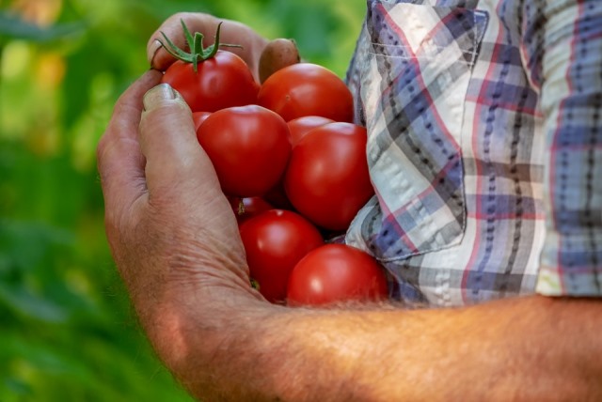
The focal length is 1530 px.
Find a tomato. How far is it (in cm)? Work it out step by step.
Pixel: (329, 175)
Opposite edges: (322, 226), (339, 122)
Size in the image = sqrt((339 - 322)^2 + (226 - 122)^2) = 105 px
Physical size ≈ 5.4 cm
Depth = focal length * physical size / size in the image = 1530 * 5.4 / 105 = 78.7 cm
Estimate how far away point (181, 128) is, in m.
0.788
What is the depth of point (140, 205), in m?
0.798
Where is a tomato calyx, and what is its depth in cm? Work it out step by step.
Pixel: (195, 47)
Opposite edges: (161, 45), (242, 46)
Size in the image = sqrt((242 - 161)^2 + (46 - 45)^2) = 81 px
Physical size ≈ 4.5 cm
Depth = focal length * physical size / size in the image = 1530 * 4.5 / 81 = 85.0 cm
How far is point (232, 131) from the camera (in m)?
0.784
